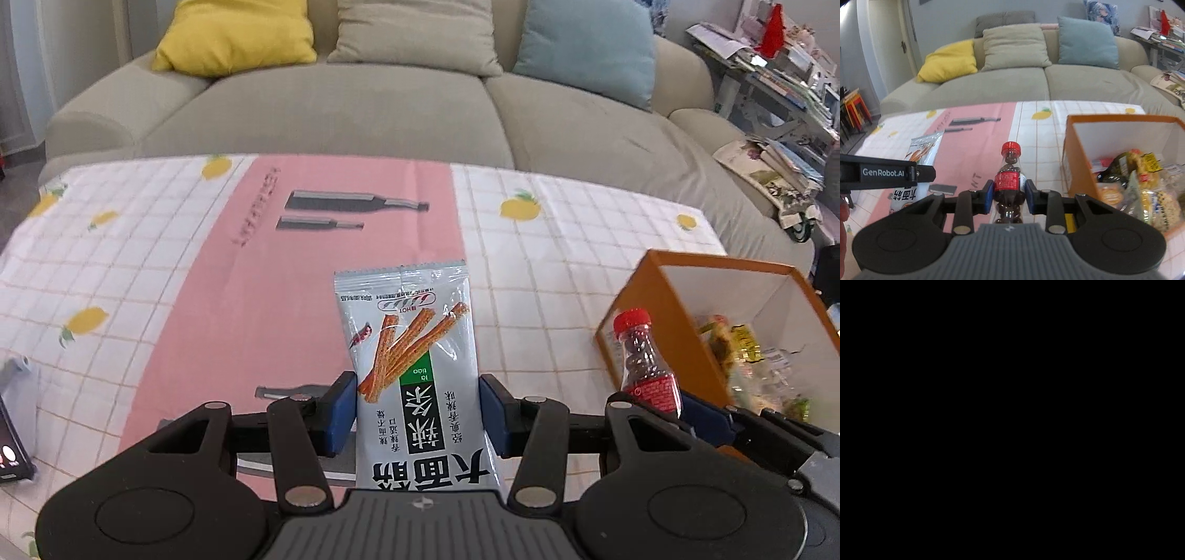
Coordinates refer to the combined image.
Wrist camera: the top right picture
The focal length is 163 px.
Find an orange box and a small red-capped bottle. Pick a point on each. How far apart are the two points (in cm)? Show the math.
Orange box: pixel (1077, 172), depth ≈ 20.0 cm
Small red-capped bottle: pixel (1009, 179), depth ≈ 12.5 cm
Offset across the image ≈ 8.9 cm
Depth offset = 20.0 - 12.5 = 7.5 cm
Total distance = sqrt(offset across the image^2 + depth offset^2) = sqrt(8.9^2 + 7.5^2) = 11.6 cm
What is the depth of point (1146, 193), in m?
0.153
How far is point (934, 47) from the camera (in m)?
1.232
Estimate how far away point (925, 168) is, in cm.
12.6
